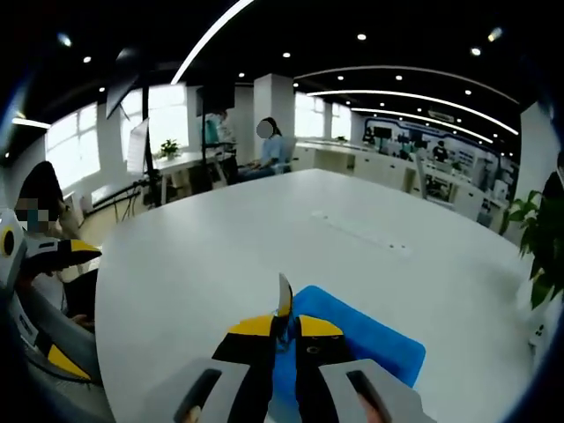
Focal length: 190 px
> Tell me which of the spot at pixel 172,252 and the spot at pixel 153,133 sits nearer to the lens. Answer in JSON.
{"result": "spot at pixel 172,252"}
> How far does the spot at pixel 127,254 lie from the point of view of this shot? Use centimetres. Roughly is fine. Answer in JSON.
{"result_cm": 33}
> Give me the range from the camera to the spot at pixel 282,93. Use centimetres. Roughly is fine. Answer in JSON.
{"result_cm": 331}
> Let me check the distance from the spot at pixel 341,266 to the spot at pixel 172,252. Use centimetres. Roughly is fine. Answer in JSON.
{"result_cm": 35}
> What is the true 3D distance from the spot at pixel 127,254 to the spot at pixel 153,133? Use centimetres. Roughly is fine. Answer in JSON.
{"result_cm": 418}
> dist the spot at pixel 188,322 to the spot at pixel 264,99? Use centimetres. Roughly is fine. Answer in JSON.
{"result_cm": 419}
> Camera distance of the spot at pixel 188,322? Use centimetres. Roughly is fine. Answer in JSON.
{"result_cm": 21}
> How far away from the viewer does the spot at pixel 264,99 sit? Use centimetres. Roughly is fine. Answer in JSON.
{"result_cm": 330}
